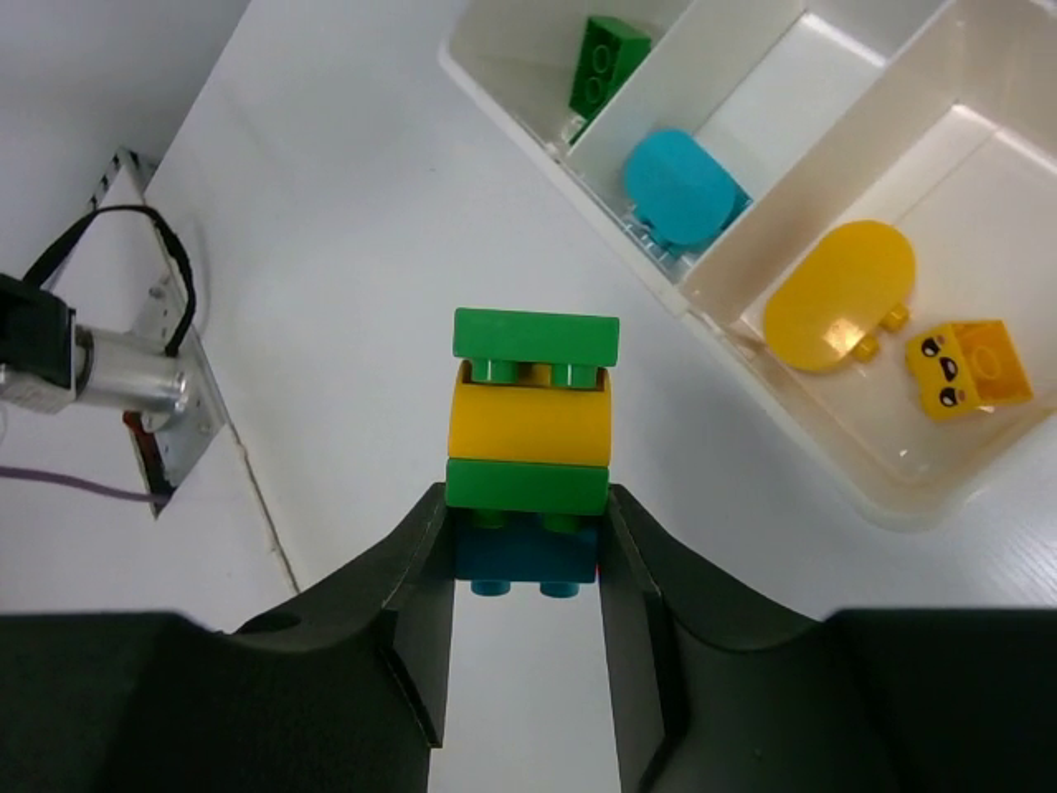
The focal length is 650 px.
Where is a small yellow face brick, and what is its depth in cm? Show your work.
Location: (966, 367)
Edges: (915, 380), (1015, 355)
Size in the image = √((1015 − 915)² + (380 − 355)²) = 103 px
Actual size ≈ 3.6 cm
Distance from the camera = focal length × actual size / size in the image = 650 × 3.6 / 103 = 22.7 cm
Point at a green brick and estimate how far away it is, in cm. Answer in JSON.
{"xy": [611, 56], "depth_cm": 33.4}
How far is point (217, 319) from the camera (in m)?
0.576
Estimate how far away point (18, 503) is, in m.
0.764
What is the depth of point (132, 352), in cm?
54.5
